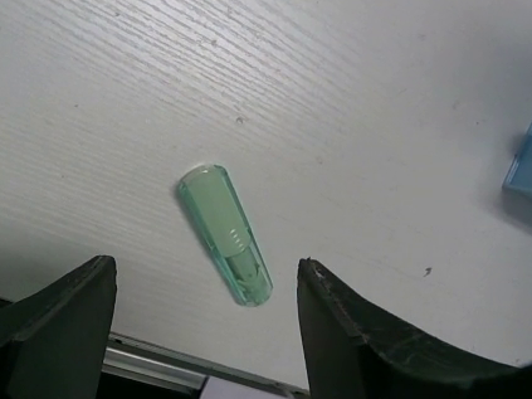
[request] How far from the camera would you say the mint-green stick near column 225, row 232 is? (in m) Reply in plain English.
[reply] Around 0.267m.
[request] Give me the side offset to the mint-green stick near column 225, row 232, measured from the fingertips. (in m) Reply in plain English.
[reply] Probably 0.007m to the right.
